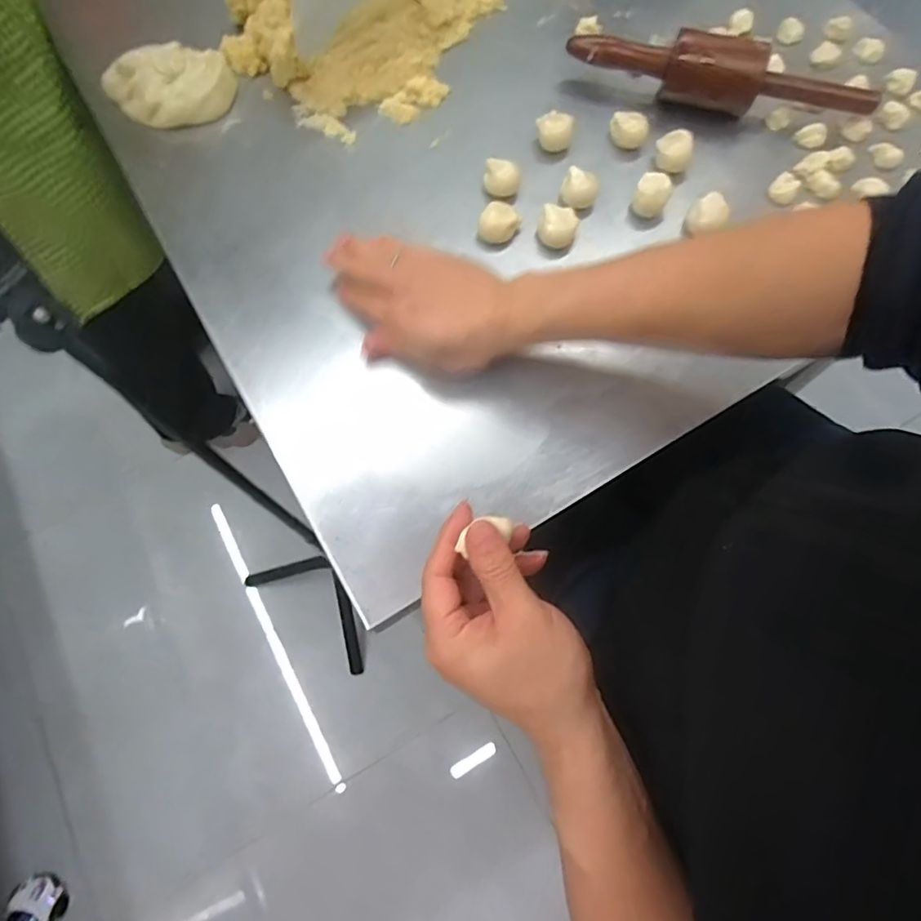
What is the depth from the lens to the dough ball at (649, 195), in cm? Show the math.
Edge pixels: (662, 172), (641, 219)
Physical size across the view ≈ 4.8 cm
Size in the image = √((662 - 641)² + (219 - 172)²) = 51 px
Focal length ≈ 560 px
Distance from the camera = focal length × physical size / size in the image = 560 × 4.8 / 51 = 52.7 cm
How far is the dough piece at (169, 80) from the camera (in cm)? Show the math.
Edge pixels: (106, 94), (235, 74)
Physical size across the view ≈ 13.5 cm
Size in the image = √((235 - 106)² + (94 - 74)²) = 131 px
Distance from the camera = focal length × physical size / size in the image = 560 × 13.5 / 131 = 57.7 cm
